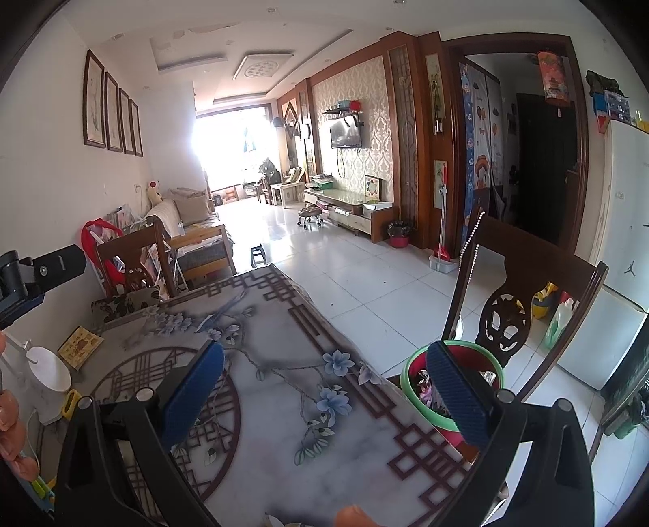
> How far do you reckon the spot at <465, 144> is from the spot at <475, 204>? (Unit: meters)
Approx. 0.7 meters
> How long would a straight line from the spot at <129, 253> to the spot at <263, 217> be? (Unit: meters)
Approx. 3.6 meters
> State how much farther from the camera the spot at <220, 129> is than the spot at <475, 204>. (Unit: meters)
Approx. 2.3 meters
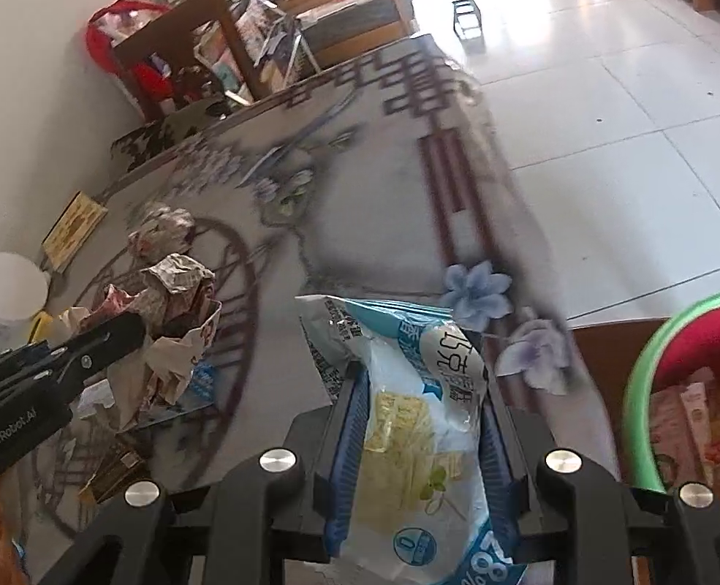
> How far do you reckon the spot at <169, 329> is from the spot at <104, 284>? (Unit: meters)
Approx. 0.5 meters
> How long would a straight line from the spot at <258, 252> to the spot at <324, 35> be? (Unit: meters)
Approx. 2.0 meters
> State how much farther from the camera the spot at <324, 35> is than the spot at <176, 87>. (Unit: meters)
Approx. 0.9 meters
